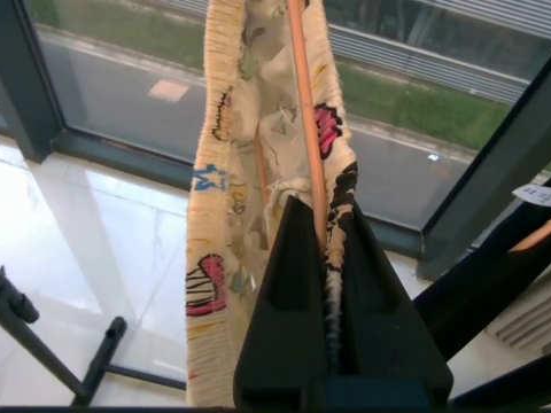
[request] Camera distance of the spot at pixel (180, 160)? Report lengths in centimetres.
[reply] Roughly 145.2 centimetres.
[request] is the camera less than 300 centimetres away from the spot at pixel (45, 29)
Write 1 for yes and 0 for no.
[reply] 1
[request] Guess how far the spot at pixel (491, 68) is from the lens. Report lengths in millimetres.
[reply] Roughly 913 millimetres.
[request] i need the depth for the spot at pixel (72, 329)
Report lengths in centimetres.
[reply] Roughly 108.7 centimetres.
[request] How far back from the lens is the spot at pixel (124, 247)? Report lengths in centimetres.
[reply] Roughly 126.6 centimetres.
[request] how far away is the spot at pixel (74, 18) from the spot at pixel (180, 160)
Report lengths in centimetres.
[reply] Roughly 56.1 centimetres.
